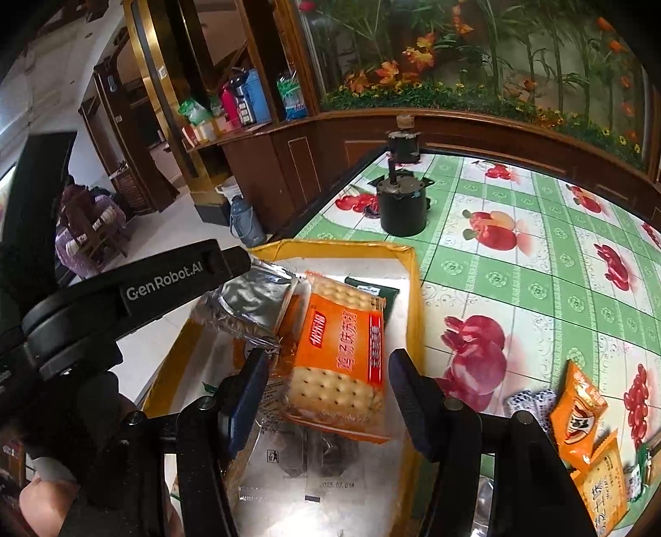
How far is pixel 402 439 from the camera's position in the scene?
139 mm

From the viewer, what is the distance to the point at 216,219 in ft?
6.73

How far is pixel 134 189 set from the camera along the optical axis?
109.52 inches

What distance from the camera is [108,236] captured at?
7.056 feet

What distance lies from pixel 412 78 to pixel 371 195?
935 mm

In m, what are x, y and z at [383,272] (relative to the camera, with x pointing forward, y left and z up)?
(0.237, -0.049, -0.003)

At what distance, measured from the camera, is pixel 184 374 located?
18.6cm

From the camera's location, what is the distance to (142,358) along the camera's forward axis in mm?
1214

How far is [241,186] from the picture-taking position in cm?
156.5

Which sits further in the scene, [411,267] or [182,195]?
[182,195]

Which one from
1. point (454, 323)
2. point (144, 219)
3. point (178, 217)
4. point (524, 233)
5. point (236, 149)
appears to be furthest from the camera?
point (144, 219)

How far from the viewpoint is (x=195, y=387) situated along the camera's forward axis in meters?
0.18

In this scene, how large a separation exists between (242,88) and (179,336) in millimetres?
1633

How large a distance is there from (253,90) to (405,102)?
86.6cm

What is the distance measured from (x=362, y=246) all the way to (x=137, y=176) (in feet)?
12.38

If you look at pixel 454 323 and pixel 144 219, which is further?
pixel 144 219

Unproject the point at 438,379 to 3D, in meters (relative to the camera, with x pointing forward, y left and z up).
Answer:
(0.169, -0.082, -0.083)

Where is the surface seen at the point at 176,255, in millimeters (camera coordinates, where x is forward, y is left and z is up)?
(78, 53, 5)

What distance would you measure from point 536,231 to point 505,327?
6.92 inches

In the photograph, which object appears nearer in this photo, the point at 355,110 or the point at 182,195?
the point at 355,110

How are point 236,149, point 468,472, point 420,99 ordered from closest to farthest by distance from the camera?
point 468,472 < point 420,99 < point 236,149

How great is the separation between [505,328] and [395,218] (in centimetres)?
16.6

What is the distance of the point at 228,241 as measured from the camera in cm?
184.6
